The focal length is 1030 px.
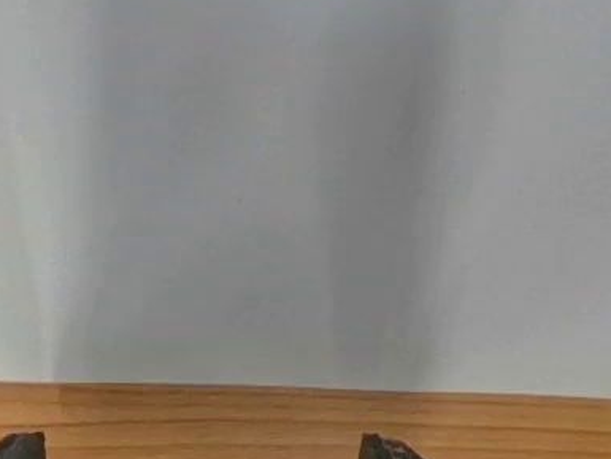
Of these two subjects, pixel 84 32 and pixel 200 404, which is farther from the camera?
pixel 200 404

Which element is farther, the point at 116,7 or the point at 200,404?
the point at 200,404

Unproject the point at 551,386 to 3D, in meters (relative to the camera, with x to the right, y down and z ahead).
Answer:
(0.038, 0.025, 0.162)

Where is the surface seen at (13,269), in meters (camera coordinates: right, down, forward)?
(-0.043, 0.006, 0.149)

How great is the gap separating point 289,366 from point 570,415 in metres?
0.046

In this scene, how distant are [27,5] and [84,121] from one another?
0.055ft

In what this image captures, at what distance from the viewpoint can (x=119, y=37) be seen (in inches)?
5.42

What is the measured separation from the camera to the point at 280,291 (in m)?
0.153

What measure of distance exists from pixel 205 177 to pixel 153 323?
2.5cm

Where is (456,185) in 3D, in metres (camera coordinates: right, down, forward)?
(0.021, -0.006, 0.149)

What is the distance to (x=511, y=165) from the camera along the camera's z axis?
0.486 ft

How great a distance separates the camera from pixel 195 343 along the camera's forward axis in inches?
6.12

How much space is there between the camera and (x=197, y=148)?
14.4 centimetres

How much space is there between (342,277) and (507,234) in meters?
0.024

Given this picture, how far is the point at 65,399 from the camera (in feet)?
0.518

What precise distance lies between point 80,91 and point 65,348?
0.040 m

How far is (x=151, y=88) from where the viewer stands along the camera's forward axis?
140mm

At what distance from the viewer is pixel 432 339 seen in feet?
0.518

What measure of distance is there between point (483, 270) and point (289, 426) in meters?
0.039

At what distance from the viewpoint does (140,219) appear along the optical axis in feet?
0.483
